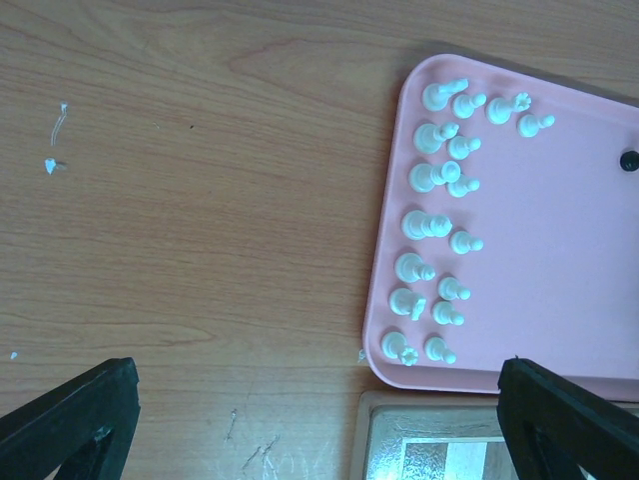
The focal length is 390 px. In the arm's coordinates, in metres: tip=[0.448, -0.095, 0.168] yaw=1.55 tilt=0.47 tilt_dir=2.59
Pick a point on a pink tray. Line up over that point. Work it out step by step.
Pink tray: pixel (551, 280)
Where the gripper would land: (256, 290)
Error right in the picture: about 0.219 m
Error up in the picture: about 0.000 m
Picture right, in the arm's axes = (cos(yaw), sin(yaw)) = (cos(1.55), sin(1.55)) = (0.021, 1.000)
Picture up, in the arm's axes = (-sin(yaw), cos(yaw)) = (-1.000, 0.021)
Move = error right * picture right + error up * picture up = 0.219 * (0.021, 1.000) + 0.000 * (-1.000, 0.021) = (0.005, 0.219) m
Goal = tip + move = (0.448, -0.095) + (0.005, 0.219) = (0.453, 0.124) m
Length of the move = sqrt(0.005^2 + 0.219^2) = 0.219 m
Already lined up (within 0.02 m)? 0.219 >= 0.02, so no
